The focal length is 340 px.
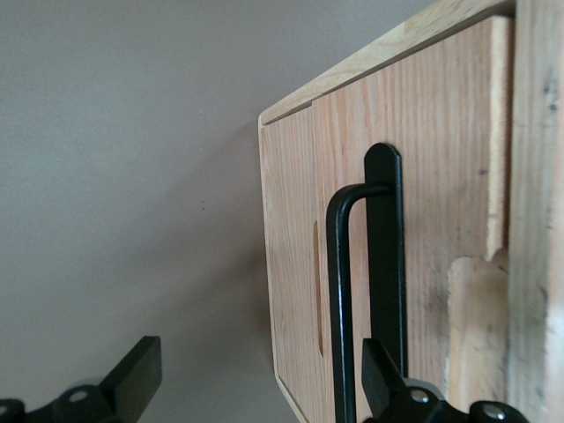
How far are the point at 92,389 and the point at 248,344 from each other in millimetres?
342

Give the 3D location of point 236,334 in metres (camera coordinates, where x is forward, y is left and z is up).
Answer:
(0.423, 0.059, -0.146)

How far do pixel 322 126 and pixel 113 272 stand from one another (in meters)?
0.275

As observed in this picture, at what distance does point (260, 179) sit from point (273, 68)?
13.1cm

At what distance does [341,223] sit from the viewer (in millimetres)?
162

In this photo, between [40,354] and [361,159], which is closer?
[361,159]

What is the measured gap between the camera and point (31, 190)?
0.328 meters

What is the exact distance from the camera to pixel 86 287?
1.165 ft

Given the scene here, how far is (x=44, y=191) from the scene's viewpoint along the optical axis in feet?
1.092

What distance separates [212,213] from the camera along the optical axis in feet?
1.296

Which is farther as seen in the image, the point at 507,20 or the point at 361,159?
the point at 361,159

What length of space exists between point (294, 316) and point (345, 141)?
200 mm

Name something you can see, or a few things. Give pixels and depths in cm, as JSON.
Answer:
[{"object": "top drawer", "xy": [441, 167], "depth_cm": 13.4}]

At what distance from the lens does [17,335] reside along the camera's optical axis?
0.337m

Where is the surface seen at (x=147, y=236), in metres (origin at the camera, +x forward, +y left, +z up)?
(0.372, 0.149, -0.022)

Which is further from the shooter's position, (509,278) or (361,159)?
(361,159)

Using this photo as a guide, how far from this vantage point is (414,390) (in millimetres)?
103

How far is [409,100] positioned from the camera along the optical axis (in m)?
0.147
